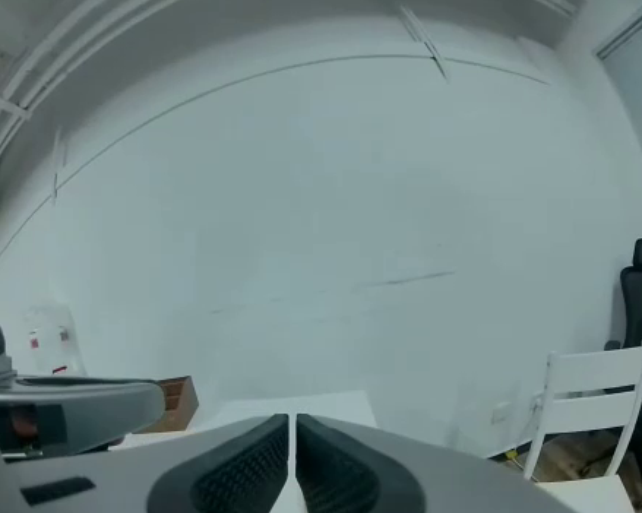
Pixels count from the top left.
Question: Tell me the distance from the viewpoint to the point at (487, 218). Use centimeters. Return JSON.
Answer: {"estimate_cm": 85.8}

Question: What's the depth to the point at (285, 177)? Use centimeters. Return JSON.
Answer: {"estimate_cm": 89.9}

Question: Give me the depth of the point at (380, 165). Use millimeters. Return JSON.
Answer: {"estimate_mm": 894}

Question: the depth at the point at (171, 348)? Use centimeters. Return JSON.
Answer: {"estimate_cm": 83.1}

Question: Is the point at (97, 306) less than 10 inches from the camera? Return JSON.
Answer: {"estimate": false}

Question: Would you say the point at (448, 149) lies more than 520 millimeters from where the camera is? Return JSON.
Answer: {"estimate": true}

